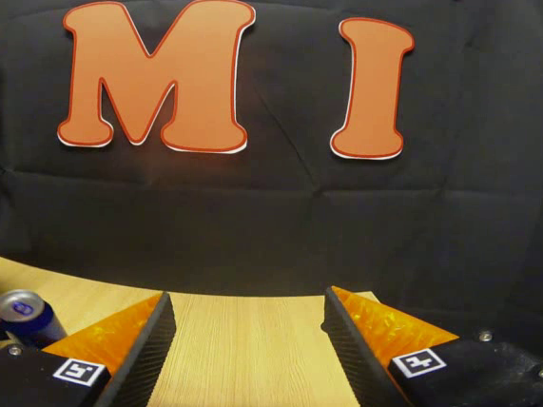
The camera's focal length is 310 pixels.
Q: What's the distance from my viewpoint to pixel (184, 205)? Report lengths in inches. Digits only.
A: 21.2
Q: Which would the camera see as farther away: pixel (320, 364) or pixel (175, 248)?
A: pixel (175, 248)
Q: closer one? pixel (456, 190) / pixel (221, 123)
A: pixel (221, 123)
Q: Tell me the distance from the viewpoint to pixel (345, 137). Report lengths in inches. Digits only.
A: 20.5
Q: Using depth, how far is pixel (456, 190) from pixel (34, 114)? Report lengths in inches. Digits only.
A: 35.8
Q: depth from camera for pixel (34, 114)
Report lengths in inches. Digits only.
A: 17.0
